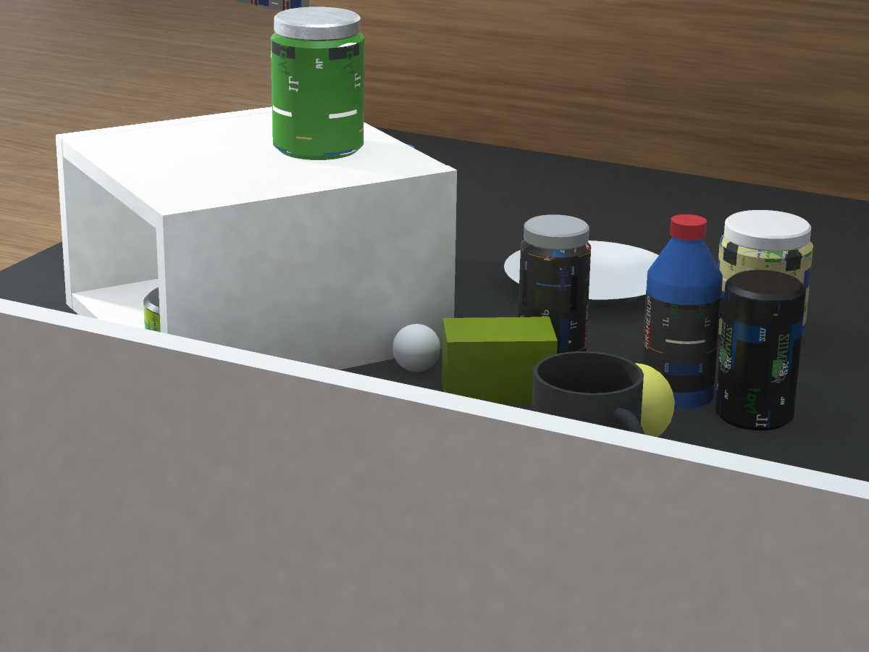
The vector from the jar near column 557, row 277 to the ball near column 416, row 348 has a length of 0.14 metres.
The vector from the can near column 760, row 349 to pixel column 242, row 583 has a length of 0.54 metres.
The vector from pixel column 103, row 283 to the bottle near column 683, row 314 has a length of 0.58 metres.
